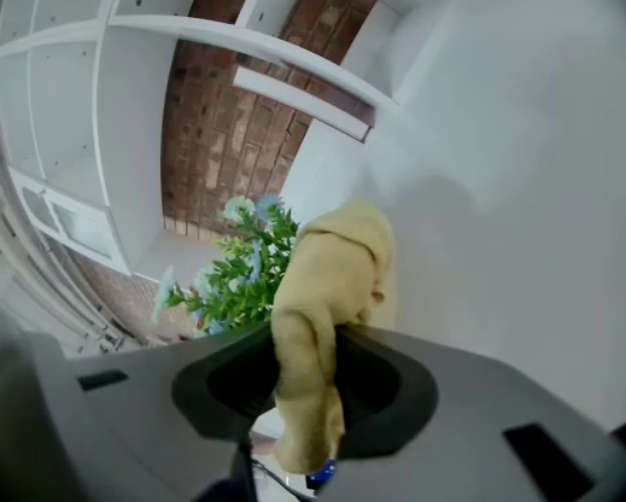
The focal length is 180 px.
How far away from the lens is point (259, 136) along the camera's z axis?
499 mm

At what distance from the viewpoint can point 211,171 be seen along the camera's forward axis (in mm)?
567

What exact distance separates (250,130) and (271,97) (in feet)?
1.035

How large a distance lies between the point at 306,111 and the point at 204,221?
68.3cm

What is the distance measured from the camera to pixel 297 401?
0.278ft

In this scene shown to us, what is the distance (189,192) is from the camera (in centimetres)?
61.6

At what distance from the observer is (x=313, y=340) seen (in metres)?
0.088

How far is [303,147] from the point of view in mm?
471

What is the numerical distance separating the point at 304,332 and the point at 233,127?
2.035 feet

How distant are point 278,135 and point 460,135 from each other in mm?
515

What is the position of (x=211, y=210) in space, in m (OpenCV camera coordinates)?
(-0.425, -0.165, 0.689)

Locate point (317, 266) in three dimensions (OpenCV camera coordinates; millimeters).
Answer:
(3, 8, 97)

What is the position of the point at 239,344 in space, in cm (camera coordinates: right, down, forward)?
(-3.0, 4.0, 6.9)

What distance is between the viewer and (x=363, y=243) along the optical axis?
10.1 centimetres

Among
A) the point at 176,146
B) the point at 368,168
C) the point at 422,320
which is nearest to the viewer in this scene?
the point at 422,320

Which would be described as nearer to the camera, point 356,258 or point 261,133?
point 356,258

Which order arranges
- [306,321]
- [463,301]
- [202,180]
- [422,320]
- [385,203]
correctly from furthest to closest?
[202,180]
[385,203]
[422,320]
[463,301]
[306,321]

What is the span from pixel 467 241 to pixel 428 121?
0.152m

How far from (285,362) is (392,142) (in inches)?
11.11

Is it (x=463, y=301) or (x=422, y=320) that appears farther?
(x=422, y=320)

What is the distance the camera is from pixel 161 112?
341mm

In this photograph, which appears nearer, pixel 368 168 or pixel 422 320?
pixel 422 320

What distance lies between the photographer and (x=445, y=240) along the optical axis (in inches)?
5.60
